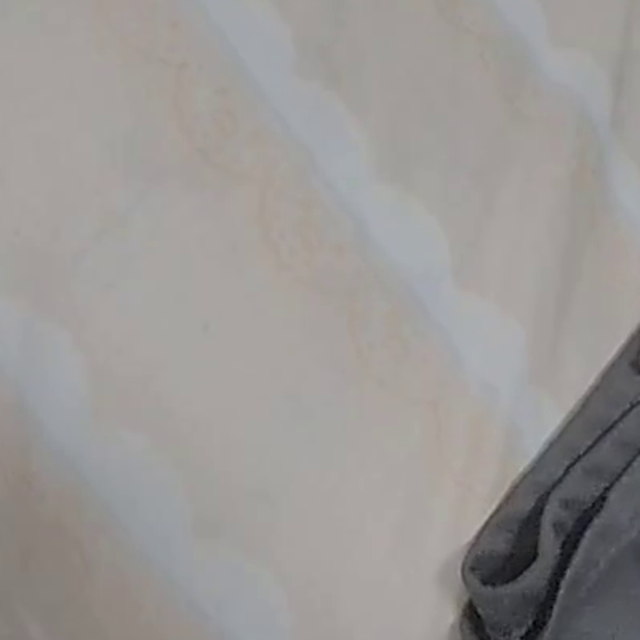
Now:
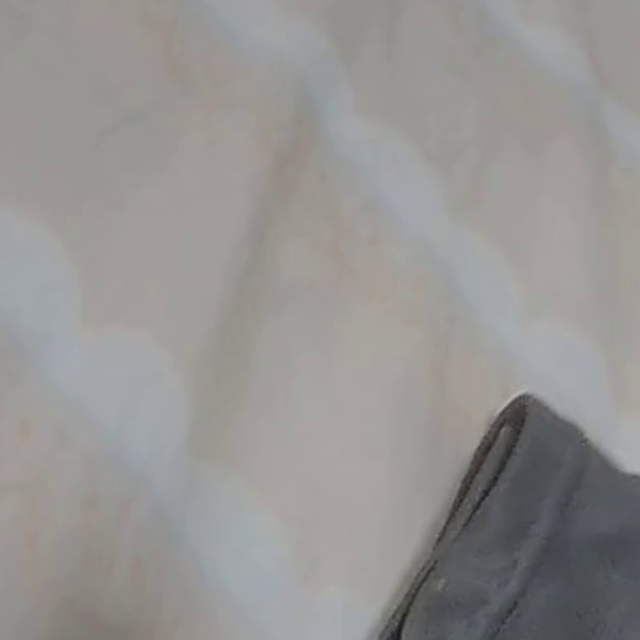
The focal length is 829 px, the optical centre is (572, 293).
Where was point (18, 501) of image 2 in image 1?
[538, 129]
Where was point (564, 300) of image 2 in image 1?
out of view
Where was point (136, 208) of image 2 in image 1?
out of view
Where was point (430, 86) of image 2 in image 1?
out of view
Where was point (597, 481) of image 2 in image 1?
out of view
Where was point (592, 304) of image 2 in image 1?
out of view
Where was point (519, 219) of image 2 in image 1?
out of view
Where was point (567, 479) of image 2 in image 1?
out of view
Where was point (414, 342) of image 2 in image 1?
out of view
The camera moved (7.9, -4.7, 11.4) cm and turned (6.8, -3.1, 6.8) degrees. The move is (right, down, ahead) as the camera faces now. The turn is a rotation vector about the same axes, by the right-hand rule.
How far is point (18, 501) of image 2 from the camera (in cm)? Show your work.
Same point in image 1: (538, 129)
Lens distortion: too large to triangulate
Depth by eye ~ 10.5 cm
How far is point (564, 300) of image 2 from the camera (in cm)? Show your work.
Same point in image 1: out of view, so can't triangulate
Depth by eye ~ 18.9 cm
